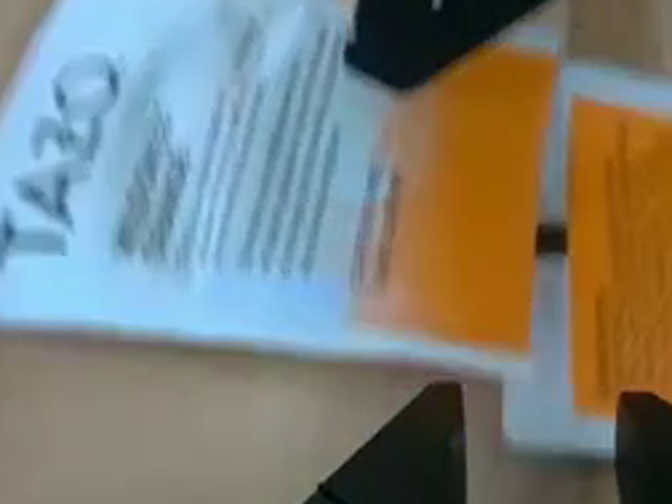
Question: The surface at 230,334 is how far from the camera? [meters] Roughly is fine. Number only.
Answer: 0.13

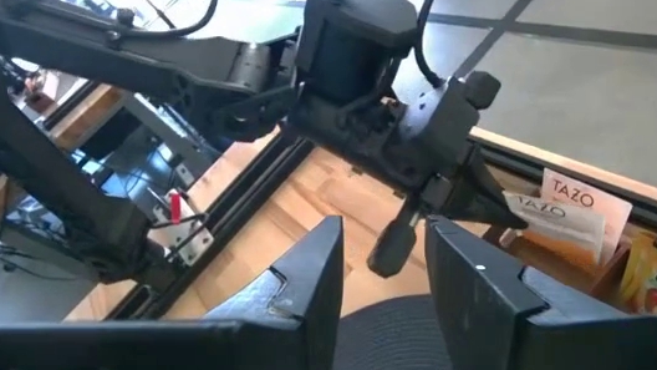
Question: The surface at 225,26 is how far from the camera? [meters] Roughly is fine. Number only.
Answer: 3.60

